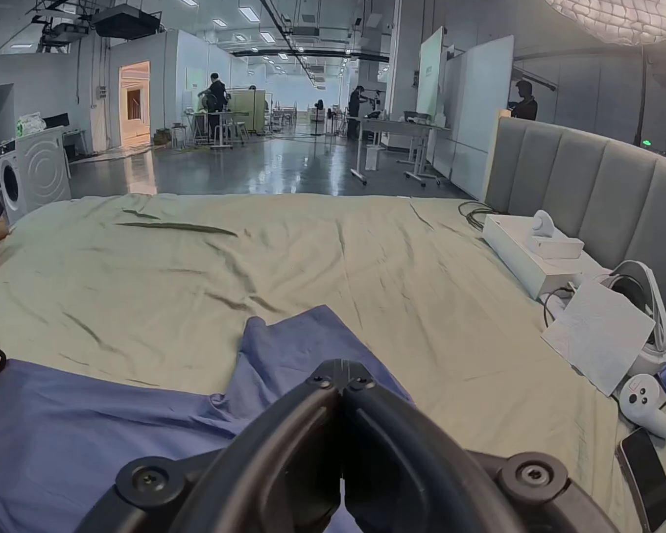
Taking the point at (507,91) as the closer one, how much farther is the point at (271,31)? In metres, please. Digits only.
3.41
Taking the point at (281,327) as the closer one, how much farther is the point at (155,47)? In metres, please. Digits only.
4.07
Taking the point at (139,421) as the closer one, how much farther is the point at (333,356)? In metres, please. Digits only.
0.12
need distance the point at (139,421) to the point at (271,31)
In metres, please. Digits only.
8.00
10m — is the point at (192,68) closer than that to the camera? True or false?
True
Any idea how far the point at (192,68) is from the point at (507,91)? In metres, please. Digits only.
6.94
How far is the point at (281,327) to the point at (333,356)? In metres, please. Digits only.
0.09
